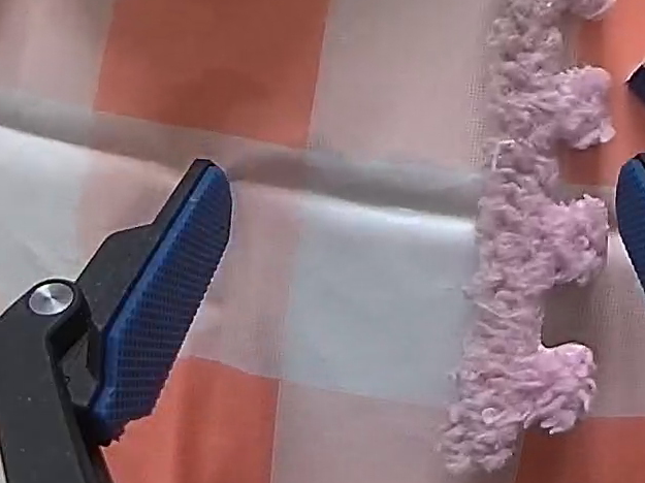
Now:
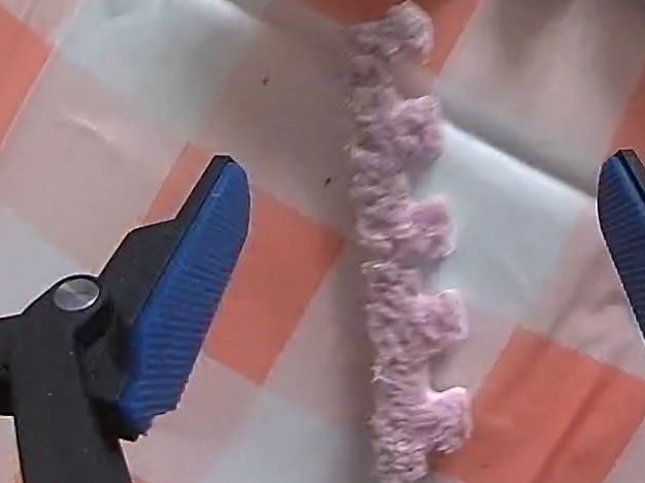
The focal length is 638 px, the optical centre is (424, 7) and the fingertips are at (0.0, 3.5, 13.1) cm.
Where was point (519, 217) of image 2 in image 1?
[29, 193]
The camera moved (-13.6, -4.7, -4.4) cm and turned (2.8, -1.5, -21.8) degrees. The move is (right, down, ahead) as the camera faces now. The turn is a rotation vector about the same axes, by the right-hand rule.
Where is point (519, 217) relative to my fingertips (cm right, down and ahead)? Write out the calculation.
Same point in image 1: (29, 193)
Lens distortion: too large to triangulate
Depth: about 18.0 cm
Right of the camera: about 2.8 cm
Down from the camera: about 6.2 cm
From the fingertips = (right, down, depth) - fingertips = (2.8, 6.2, 18.0) - (0.0, 3.5, 13.1) = (2.8, 2.7, 4.9) cm
Is that point where the fingertips would close? no
